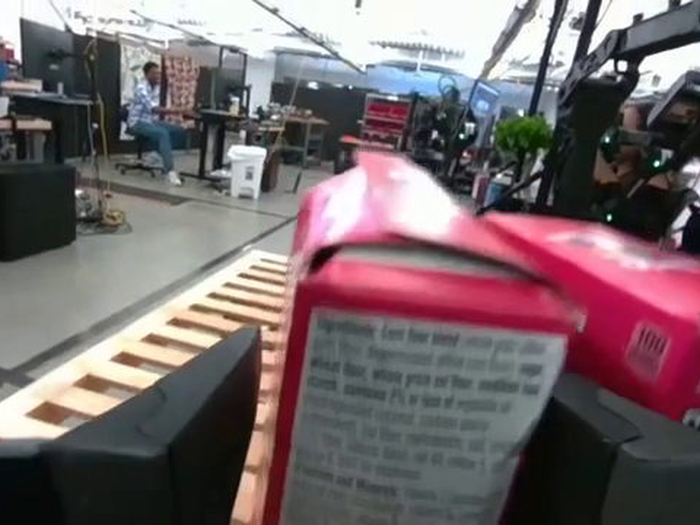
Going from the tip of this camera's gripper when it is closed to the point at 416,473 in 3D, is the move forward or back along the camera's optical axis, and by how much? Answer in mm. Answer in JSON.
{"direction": "back", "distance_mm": 36}

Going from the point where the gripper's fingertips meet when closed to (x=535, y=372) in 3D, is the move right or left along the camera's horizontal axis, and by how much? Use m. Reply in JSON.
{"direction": "right", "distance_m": 0.023}

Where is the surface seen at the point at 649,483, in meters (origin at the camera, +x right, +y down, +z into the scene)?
(0.034, 0.025, 0.055)

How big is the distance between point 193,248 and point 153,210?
1.191 meters

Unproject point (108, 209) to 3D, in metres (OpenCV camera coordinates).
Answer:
(-2.166, -0.477, 4.102)

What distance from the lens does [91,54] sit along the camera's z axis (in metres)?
4.169

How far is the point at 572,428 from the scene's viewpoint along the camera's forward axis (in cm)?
6.9

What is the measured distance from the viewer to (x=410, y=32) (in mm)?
5367

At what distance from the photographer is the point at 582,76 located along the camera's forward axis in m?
0.684

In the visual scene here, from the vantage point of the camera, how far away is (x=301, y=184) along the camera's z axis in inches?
254.48

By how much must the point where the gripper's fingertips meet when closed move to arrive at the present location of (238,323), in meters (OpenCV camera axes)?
(-0.082, 0.022, 0.215)

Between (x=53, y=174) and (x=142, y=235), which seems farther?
(x=142, y=235)

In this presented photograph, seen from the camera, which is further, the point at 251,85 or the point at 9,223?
the point at 251,85

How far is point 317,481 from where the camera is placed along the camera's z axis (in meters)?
0.074

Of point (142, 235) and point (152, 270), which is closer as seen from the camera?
point (152, 270)

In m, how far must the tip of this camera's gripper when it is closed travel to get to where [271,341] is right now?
0.204

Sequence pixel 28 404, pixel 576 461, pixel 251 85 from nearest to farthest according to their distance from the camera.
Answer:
1. pixel 576 461
2. pixel 28 404
3. pixel 251 85

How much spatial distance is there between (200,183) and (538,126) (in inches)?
205.84

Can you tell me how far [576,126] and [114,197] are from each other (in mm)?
5074

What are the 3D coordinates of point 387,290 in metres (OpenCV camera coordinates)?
(0.005, 0.004, 0.066)

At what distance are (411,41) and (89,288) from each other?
14.302ft

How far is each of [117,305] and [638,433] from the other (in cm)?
290.0

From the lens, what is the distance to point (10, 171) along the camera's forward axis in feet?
9.529

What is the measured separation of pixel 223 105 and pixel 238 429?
20.728ft

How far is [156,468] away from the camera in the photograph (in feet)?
0.168

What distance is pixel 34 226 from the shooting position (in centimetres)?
309.5

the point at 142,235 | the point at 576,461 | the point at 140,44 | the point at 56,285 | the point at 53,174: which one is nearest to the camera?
the point at 576,461
